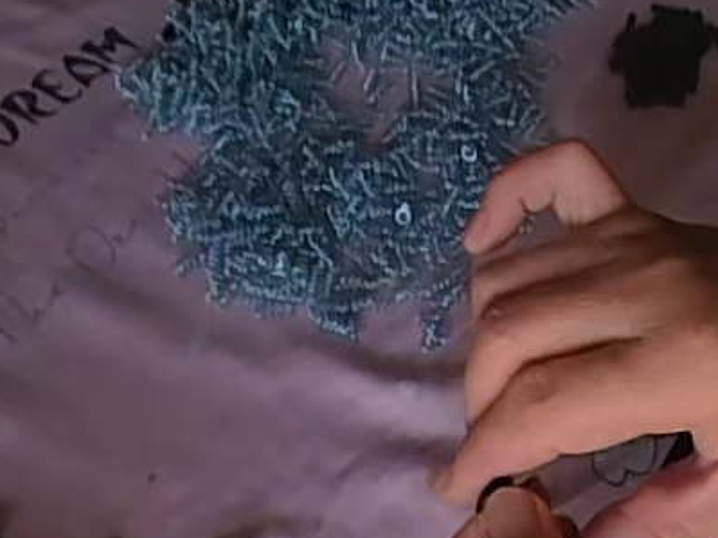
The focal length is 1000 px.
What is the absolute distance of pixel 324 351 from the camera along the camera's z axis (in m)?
0.431

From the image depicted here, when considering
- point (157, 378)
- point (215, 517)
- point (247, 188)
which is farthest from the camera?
point (247, 188)

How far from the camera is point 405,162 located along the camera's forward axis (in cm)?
49.2

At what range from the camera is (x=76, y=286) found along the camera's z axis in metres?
0.471

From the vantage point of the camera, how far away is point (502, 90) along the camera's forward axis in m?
0.513

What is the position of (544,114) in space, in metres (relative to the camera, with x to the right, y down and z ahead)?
(0.094, -0.079, 0.503)

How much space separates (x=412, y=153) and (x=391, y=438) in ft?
0.517

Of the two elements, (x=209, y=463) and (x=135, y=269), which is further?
(x=135, y=269)

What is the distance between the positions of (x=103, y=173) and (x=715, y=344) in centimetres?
35.7

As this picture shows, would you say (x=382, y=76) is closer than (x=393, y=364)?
No

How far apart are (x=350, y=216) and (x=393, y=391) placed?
9.7 centimetres

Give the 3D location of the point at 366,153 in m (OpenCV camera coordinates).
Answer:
(0.004, -0.057, 0.497)

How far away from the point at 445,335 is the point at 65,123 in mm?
249

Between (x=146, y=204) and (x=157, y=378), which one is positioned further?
(x=146, y=204)

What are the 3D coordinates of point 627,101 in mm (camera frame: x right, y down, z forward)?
(137, -86, 503)

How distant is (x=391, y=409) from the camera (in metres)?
0.408

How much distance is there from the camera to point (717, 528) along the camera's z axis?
26.1 centimetres

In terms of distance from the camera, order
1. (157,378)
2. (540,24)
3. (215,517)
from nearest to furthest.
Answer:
(215,517)
(157,378)
(540,24)

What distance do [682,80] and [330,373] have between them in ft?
0.795

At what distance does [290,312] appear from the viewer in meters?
0.446

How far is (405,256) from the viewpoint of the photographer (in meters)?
0.456

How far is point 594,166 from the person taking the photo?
0.288 m

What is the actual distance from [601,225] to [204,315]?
0.222 meters
